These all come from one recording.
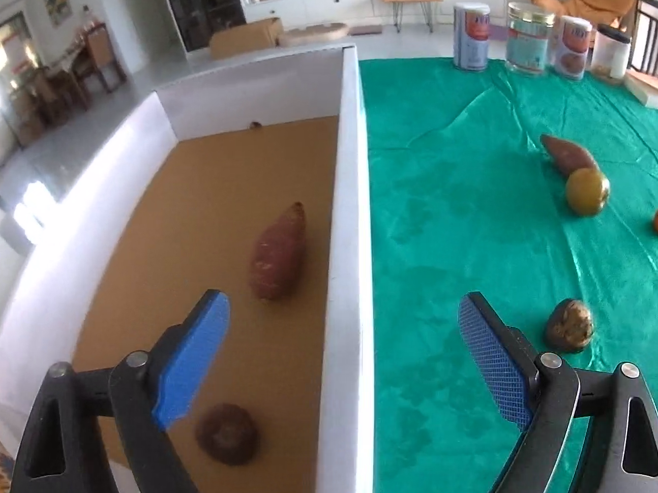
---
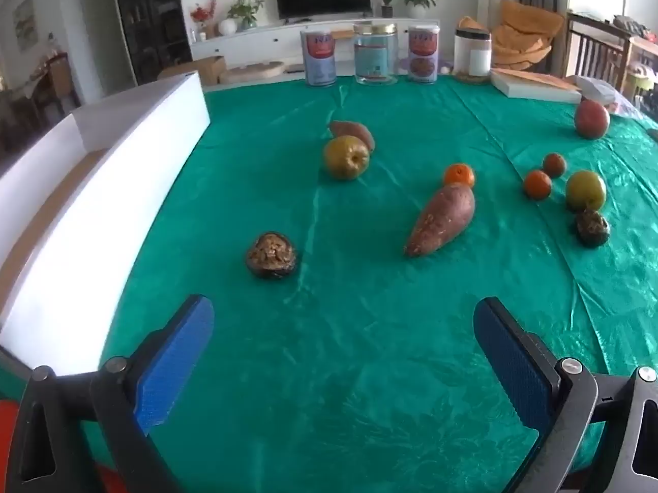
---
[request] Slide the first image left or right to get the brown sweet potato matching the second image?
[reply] right
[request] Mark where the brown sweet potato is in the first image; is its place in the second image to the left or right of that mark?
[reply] right
